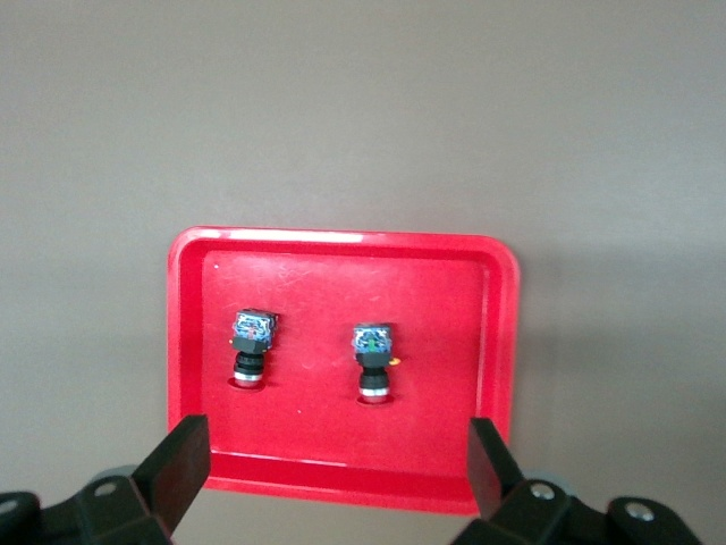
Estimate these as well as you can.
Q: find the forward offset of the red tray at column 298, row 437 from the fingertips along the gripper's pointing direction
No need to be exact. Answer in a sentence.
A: Depth-wise, along the approach, the red tray at column 298, row 437 lies in front of the fingers by 11 inches.
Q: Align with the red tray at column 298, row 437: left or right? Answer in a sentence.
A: Horizontally, the red tray at column 298, row 437 is offset from the gripper to the left.
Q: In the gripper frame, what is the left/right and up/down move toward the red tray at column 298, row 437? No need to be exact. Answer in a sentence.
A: The sideways and vertical offset from the gripper's axis to the red tray at column 298, row 437 is 2 inches to the left and 5 inches down.
